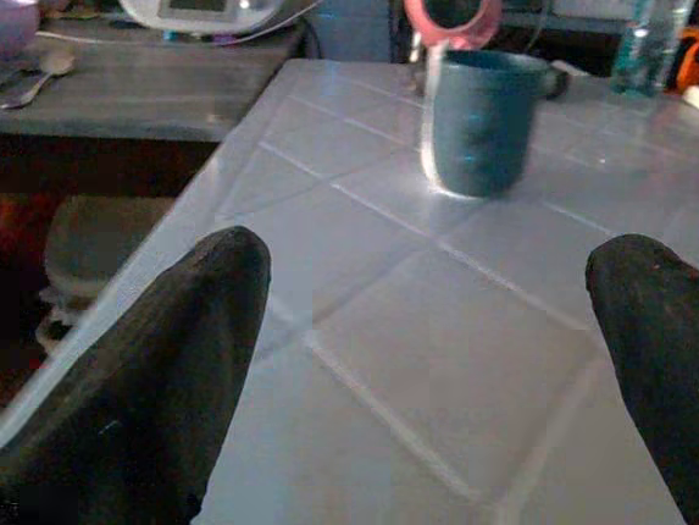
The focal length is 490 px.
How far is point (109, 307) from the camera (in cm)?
22.4
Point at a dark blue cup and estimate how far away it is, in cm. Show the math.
Pixel: (472, 100)
Edge pixels: (428, 109), (530, 134)
Size in pixels = √((530 − 428)² + (134 − 109)²) = 105 px
Real size ≈ 6.5 cm
Depth = focal length × real size ÷ size in pixels = 490 × 6.5 ÷ 105 = 30.3 cm
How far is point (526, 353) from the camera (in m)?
0.202
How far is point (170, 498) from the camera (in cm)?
6.4
